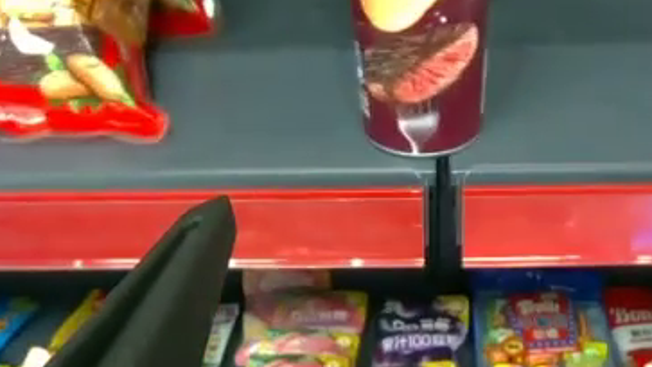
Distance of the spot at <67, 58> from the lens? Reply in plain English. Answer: The spot at <67, 58> lies at roughly 35.3 cm from the camera.
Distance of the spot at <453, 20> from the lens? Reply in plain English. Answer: The spot at <453, 20> lies at roughly 26.1 cm from the camera.
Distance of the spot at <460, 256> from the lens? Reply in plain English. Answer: The spot at <460, 256> lies at roughly 28.9 cm from the camera.
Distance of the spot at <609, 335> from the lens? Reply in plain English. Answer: The spot at <609, 335> lies at roughly 63.7 cm from the camera.
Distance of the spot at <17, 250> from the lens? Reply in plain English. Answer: The spot at <17, 250> lies at roughly 33.9 cm from the camera.
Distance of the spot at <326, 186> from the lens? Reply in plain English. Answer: The spot at <326, 186> lies at roughly 29.9 cm from the camera.
